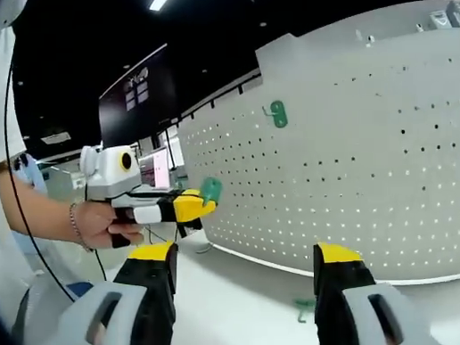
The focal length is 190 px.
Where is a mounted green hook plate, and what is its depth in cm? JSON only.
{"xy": [277, 107], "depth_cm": 29.3}
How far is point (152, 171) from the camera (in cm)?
85.4
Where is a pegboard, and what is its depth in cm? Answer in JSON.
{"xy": [384, 166], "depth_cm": 19.6}
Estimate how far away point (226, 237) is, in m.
0.473
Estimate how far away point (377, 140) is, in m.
0.198
